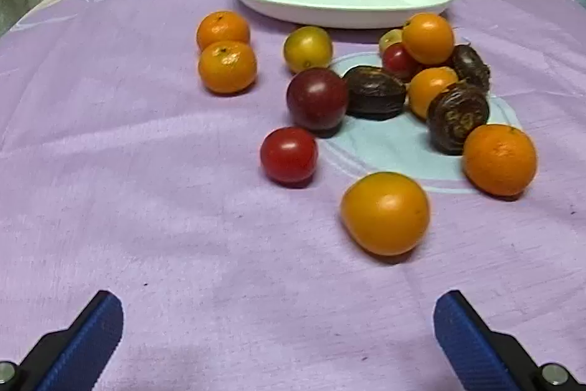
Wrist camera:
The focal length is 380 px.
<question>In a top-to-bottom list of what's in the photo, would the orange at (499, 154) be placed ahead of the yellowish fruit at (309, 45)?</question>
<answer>no</answer>
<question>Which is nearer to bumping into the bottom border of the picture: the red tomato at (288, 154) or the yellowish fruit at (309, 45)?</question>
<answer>the red tomato</answer>
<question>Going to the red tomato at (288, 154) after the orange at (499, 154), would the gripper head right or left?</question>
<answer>left</answer>
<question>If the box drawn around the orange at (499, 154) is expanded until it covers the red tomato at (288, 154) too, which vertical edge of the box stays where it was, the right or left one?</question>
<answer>right</answer>
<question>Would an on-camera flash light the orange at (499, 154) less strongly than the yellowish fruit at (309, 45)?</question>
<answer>no</answer>
